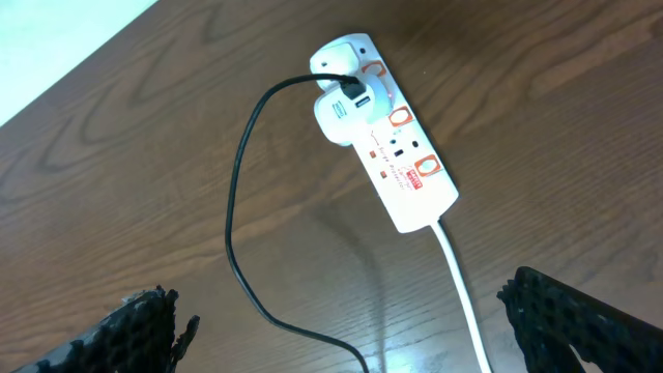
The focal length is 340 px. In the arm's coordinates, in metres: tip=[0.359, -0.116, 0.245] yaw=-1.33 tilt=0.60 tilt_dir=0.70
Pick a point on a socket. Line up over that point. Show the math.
Socket: pixel (399, 165)
Going straight down, the gripper lands at: (404, 245)
Offset right in the picture ≈ -0.001 m
Offset up in the picture ≈ 0.076 m
Picture right, in the arm's axes = (cos(yaw), sin(yaw)) = (cos(-1.33), sin(-1.33)) = (0.238, -0.971)
Picture up, in the arm's axes = (-sin(yaw), cos(yaw)) = (0.971, 0.238)
Move = offset right * picture right + offset up * picture up = -0.001 * (0.238, -0.971) + 0.076 * (0.971, 0.238) = (0.074, 0.019) m
Target = tip + move = (0.359, -0.116) + (0.074, 0.019) = (0.433, -0.097) m
Distance to move = sqrt(0.074^2 + 0.019^2) = 0.076 m
Lined up to begin with (within 0.02 m)? 0.076 >= 0.02, so no
